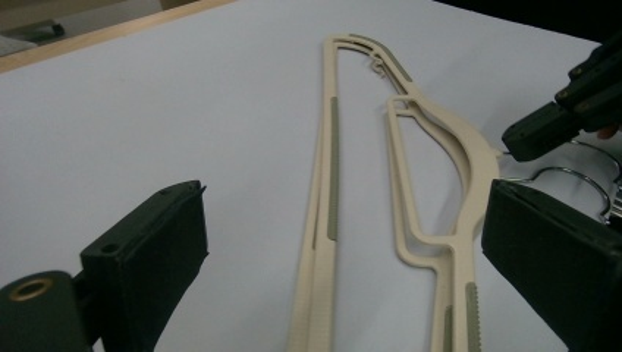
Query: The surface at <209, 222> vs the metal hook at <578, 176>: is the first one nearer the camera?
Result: yep
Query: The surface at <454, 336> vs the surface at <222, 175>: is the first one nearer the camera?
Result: yep
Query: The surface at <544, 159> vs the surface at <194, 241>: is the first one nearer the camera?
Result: nope
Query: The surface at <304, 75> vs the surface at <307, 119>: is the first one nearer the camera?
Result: nope
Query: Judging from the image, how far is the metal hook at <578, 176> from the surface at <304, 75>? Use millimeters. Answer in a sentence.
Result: The straight-line distance between the metal hook at <578, 176> and the surface at <304, 75> is 251 millimeters.
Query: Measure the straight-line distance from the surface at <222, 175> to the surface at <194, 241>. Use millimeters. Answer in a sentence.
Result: The segment joining the surface at <222, 175> and the surface at <194, 241> has a length of 151 millimeters.
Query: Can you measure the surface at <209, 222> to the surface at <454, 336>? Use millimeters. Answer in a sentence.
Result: The vector from the surface at <209, 222> to the surface at <454, 336> has a length of 152 millimeters.
